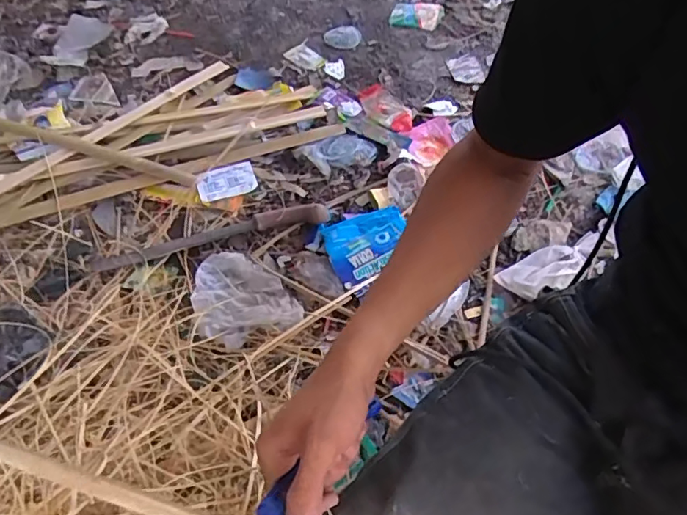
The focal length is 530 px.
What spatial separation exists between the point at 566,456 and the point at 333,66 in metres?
0.985

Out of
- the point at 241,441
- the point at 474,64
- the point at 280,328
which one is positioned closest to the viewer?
the point at 241,441

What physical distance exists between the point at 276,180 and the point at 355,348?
24.56 inches

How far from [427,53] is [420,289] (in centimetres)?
91.8

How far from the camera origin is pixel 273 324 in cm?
79.0

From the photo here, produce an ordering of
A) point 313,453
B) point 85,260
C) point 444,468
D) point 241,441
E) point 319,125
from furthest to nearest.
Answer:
point 319,125 > point 85,260 > point 241,441 > point 444,468 > point 313,453

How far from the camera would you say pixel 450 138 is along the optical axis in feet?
3.396

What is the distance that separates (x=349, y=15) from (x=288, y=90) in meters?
0.309

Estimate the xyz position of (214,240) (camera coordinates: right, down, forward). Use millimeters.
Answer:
(-219, -28, 897)

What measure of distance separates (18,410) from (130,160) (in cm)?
51.1

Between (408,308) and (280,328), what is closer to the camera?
(408,308)

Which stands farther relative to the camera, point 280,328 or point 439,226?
point 280,328

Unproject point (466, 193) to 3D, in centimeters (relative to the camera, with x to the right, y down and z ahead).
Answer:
(10.6, -5.5, 45.5)

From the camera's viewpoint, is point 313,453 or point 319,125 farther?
point 319,125

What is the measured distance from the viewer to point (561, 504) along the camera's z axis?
39.2cm

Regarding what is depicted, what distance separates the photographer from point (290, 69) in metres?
1.172

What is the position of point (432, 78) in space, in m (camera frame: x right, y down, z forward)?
(0.195, -0.392, 1.158)

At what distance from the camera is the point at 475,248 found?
0.463 m

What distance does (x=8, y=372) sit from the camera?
65.9 centimetres

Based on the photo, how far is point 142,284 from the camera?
83.5 centimetres

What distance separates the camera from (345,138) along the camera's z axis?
41.27 inches

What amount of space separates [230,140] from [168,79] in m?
0.290

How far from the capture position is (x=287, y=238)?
2.970 feet
